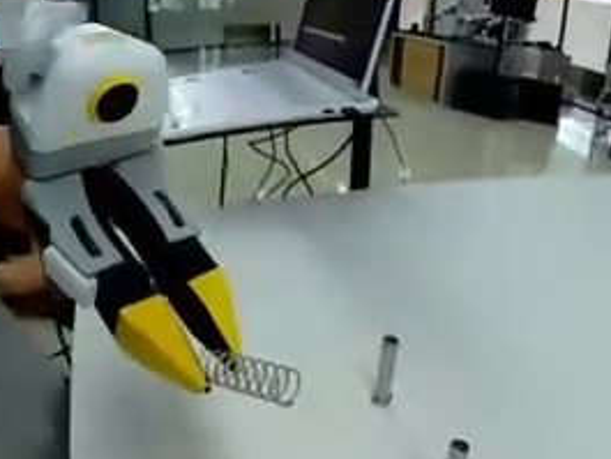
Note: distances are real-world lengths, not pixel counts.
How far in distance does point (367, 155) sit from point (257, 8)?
17.767 feet

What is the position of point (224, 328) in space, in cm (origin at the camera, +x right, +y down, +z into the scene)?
(-3.7, 4.4, 21.5)

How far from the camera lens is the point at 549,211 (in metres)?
0.69

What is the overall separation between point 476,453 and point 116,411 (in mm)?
268

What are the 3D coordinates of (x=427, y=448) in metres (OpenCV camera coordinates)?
(0.084, 0.150, 0.305)

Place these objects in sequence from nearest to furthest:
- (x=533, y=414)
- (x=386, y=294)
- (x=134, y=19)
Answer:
(x=533, y=414) < (x=386, y=294) < (x=134, y=19)

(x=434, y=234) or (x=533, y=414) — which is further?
(x=434, y=234)

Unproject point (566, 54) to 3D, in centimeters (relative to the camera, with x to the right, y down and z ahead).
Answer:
(290.1, -212.6, 479.4)

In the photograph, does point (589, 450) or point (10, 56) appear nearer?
point (10, 56)

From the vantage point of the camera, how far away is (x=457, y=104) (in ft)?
15.79

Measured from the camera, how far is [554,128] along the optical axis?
4.72m

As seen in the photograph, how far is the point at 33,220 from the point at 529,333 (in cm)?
41.7

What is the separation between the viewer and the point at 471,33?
4913 millimetres

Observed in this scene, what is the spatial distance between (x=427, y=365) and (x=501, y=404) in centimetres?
7.1

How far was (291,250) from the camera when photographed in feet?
1.83

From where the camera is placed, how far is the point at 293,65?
816 millimetres

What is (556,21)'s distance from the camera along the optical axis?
513.9 cm

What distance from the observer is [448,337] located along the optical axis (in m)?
0.42

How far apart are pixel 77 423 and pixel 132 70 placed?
0.26 metres

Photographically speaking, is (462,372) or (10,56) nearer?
(10,56)

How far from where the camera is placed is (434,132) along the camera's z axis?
4014 mm

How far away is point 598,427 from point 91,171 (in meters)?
0.40

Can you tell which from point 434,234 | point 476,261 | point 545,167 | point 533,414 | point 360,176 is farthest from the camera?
point 545,167
